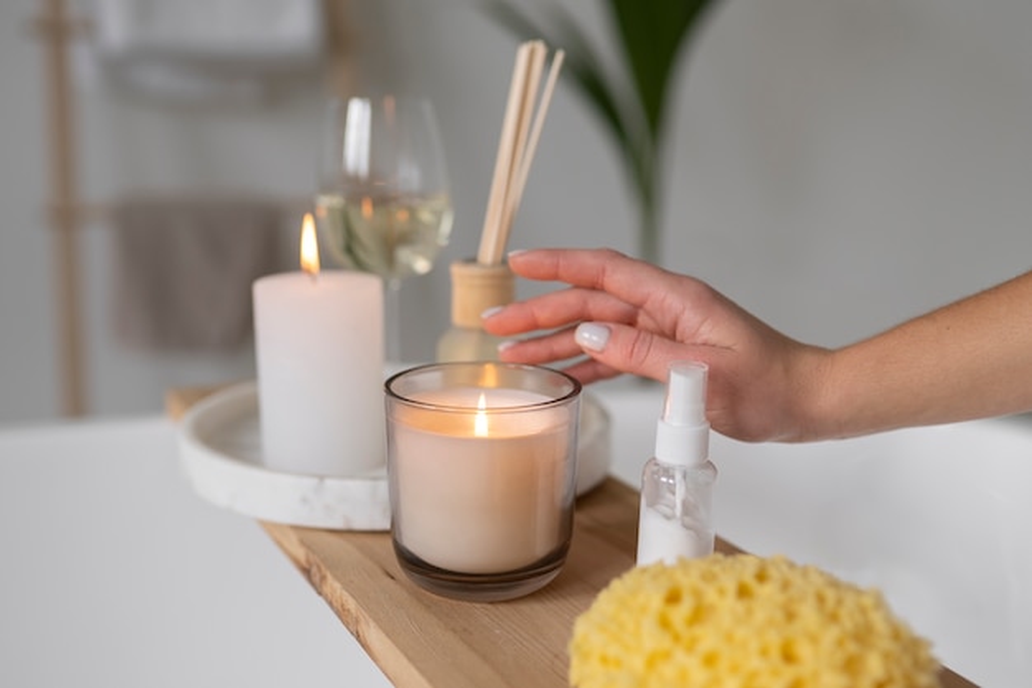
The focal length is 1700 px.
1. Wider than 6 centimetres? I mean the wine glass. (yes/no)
yes
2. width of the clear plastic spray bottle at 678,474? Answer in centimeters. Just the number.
3
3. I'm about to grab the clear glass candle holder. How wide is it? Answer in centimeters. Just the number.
8
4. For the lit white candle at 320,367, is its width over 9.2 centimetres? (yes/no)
no
